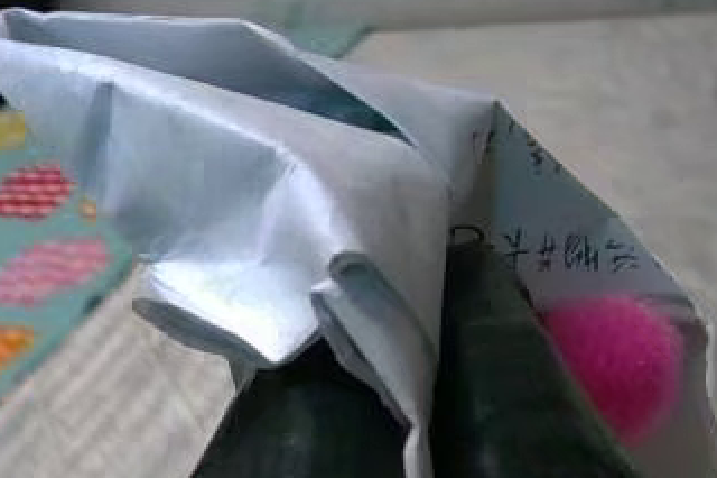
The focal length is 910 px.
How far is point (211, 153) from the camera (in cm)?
7.7
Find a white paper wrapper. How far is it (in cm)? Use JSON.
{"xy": [290, 187], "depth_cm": 7.1}
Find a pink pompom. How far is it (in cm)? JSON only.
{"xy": [621, 348], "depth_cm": 10.7}
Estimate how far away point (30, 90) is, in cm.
8.9
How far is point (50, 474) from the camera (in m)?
0.628
